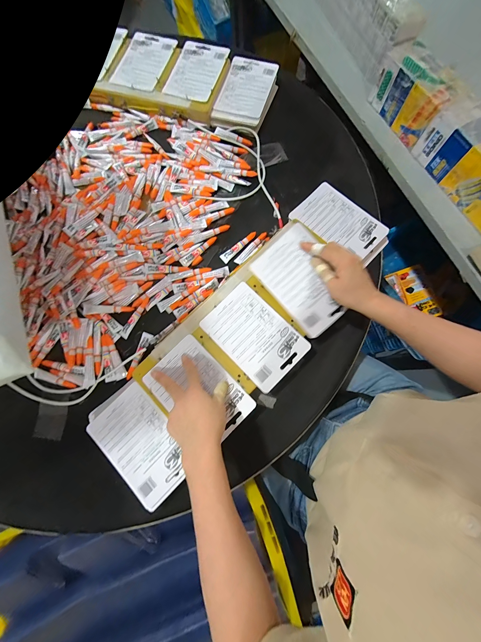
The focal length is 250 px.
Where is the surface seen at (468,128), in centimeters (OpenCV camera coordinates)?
(40.2, -34.0, 43.6)

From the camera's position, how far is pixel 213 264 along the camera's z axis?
1.623ft

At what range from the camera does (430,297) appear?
745 mm

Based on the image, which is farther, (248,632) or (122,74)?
(122,74)

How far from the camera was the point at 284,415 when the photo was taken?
1.396 ft

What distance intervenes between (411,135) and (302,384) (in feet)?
1.87

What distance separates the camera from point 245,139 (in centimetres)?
55.6

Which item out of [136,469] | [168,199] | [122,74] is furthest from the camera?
[122,74]

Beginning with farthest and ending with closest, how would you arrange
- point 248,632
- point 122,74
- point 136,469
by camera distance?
1. point 122,74
2. point 136,469
3. point 248,632

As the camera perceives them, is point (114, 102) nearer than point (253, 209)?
No

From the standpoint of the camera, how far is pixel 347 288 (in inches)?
14.30

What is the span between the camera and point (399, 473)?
194 millimetres

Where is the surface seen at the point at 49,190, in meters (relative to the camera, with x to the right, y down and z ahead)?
(-0.411, -0.280, 0.529)

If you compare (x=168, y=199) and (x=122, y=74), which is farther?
(x=122, y=74)

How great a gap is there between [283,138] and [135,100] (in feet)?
1.15

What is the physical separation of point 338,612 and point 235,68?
35.85 inches

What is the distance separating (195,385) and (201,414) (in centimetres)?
5.1

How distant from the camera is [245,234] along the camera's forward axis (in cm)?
51.1

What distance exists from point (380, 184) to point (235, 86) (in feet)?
1.34

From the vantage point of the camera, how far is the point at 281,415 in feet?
1.40

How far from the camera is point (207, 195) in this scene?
524mm

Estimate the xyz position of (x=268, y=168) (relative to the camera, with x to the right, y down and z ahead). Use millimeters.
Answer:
(61, -338, 547)

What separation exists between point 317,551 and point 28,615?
0.59 meters
